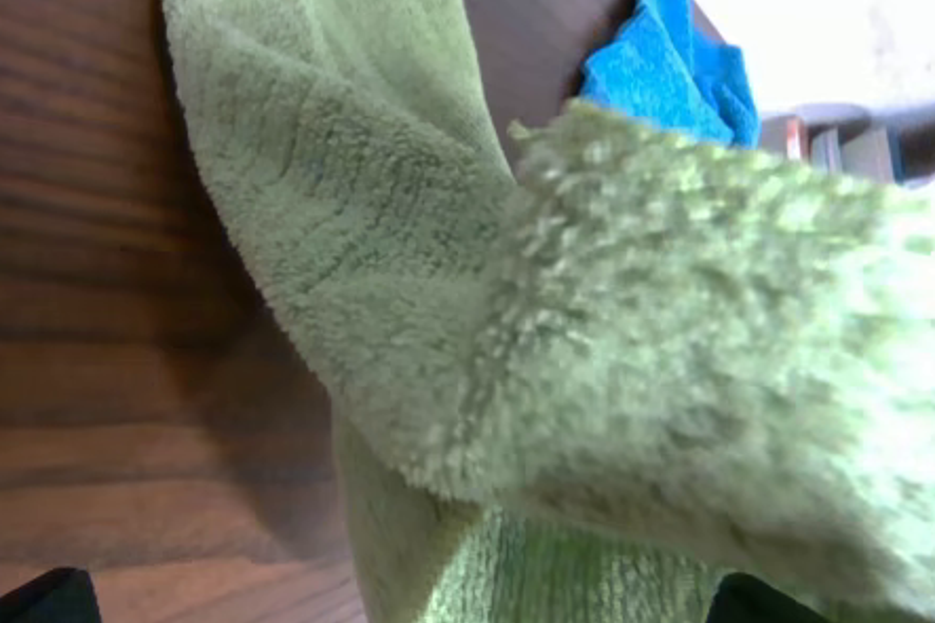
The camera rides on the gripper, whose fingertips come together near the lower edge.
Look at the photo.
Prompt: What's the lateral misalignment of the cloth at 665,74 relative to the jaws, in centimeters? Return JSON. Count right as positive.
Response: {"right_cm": 16.0}

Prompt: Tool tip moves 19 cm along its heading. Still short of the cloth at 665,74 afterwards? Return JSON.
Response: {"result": true}

